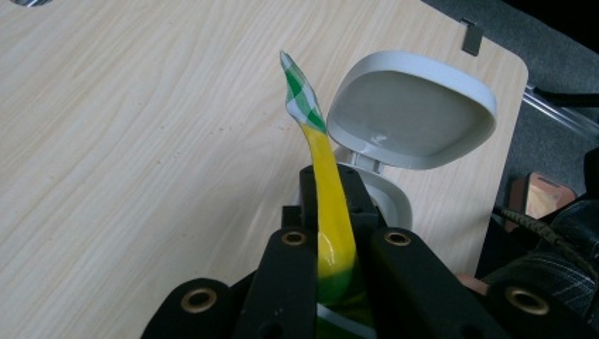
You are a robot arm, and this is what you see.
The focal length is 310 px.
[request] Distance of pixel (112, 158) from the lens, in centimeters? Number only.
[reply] 26.5
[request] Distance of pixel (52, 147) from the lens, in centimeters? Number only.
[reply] 25.9
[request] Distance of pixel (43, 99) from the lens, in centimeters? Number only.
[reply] 27.0
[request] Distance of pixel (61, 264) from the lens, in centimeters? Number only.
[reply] 23.5
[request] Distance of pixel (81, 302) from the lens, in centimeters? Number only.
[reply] 23.0
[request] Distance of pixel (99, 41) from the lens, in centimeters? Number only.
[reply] 29.6
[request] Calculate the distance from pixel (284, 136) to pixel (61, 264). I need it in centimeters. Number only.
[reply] 21.0
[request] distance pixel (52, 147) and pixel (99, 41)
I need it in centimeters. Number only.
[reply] 11.3
